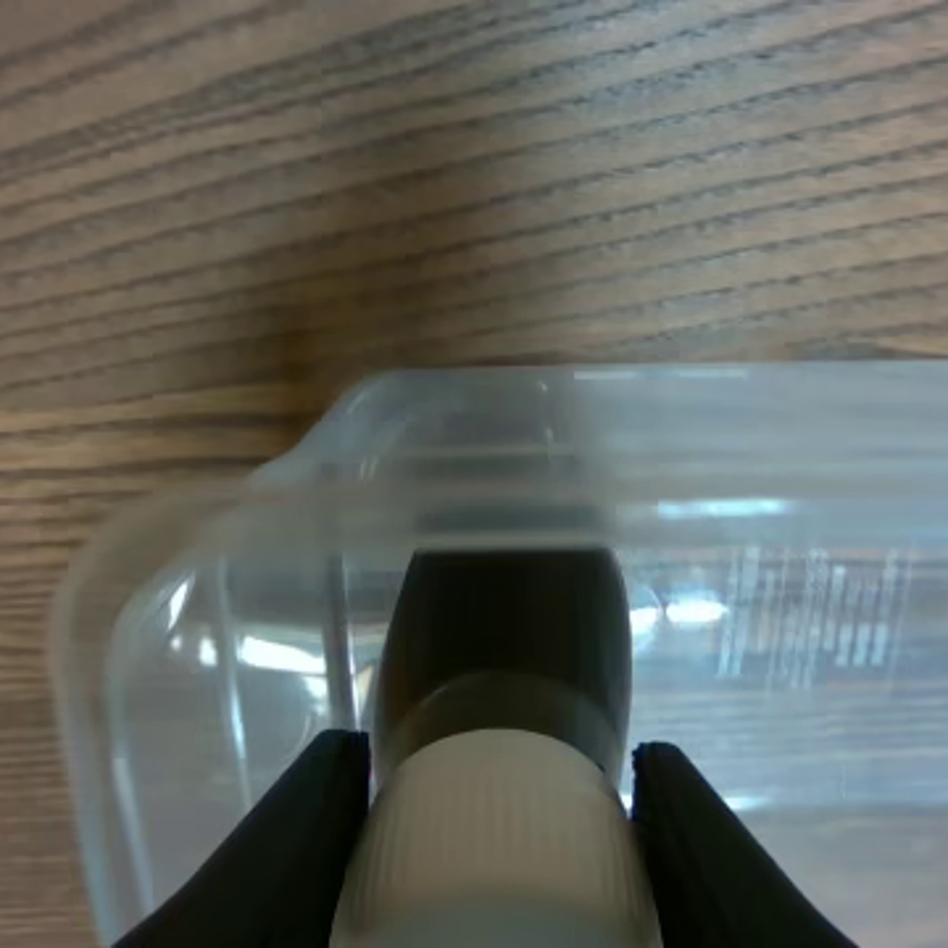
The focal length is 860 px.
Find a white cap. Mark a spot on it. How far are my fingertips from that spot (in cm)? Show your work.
Where the fingertips would meet: pixel (485, 779), depth ~ 9.5 cm
White cap: pixel (499, 865), depth ~ 6.9 cm
Forward = object depth - fingertip depth = 6.9 - 9.5 = -2.6 cm
Right of the fingertips ~ 0.1 cm
Down from the fingertips ~ -0.2 cm
Distance = sqrt(forward**2 + right**2 + down**2) = sqrt((-2.6)**2 + 0.1**2 + (-0.2)**2) = 2.6 cm
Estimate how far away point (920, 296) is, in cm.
17.4
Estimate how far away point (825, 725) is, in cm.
21.0
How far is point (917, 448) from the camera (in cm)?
18.5
